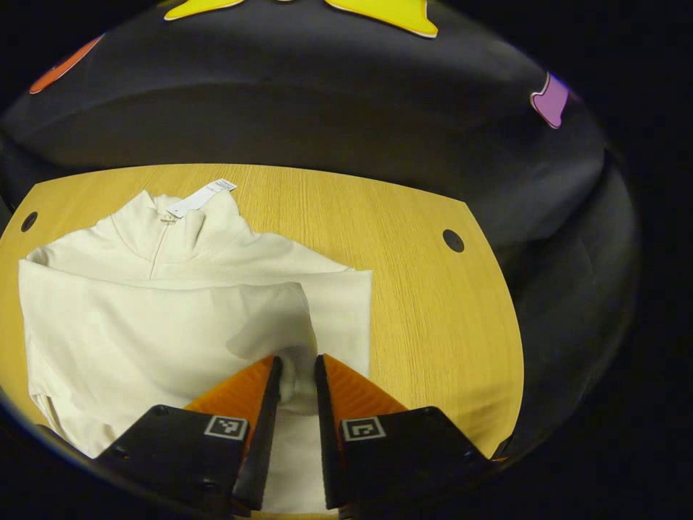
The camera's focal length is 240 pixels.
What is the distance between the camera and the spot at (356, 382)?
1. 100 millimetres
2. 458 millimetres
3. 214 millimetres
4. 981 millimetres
1
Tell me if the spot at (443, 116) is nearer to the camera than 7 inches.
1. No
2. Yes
1
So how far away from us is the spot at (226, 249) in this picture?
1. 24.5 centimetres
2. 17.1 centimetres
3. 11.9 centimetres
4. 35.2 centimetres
1
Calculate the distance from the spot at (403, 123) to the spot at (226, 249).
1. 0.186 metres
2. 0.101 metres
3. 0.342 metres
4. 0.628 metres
3
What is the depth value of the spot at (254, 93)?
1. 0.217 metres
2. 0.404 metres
1
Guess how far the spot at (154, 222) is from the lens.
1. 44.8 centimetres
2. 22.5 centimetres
2
